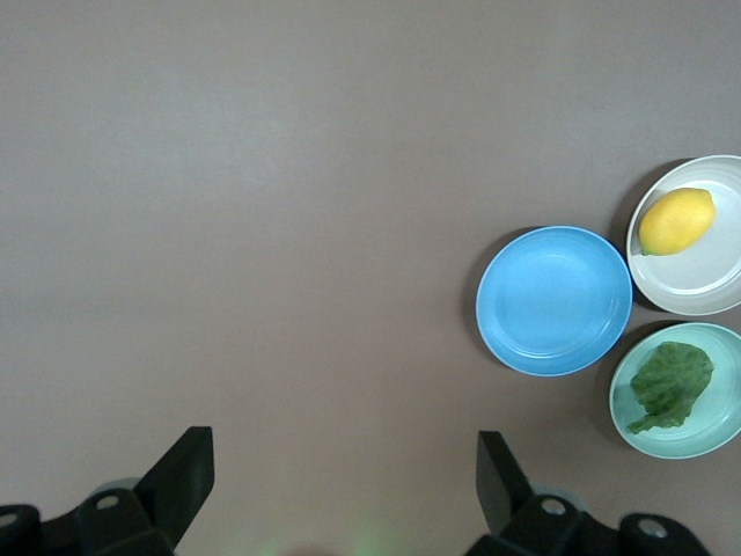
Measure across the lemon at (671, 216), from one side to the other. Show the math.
Actual size ≈ 6.3 cm
Edges: (660, 199), (691, 245)
Size in pixels = sqrt((691 - 660)^2 + (245 - 199)^2) = 55 px
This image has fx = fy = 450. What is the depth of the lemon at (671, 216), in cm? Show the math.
Depth = focal length * actual size / size in pixels = 450 * 6.3 / 55 = 51.5 cm
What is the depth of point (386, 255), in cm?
58.3
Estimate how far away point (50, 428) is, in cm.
64.4
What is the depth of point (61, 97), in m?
0.544
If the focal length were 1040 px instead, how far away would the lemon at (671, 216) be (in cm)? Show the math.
Depth = focal length * actual size / size in pixels = 1040 * 6.3 / 55 = 119.1 cm
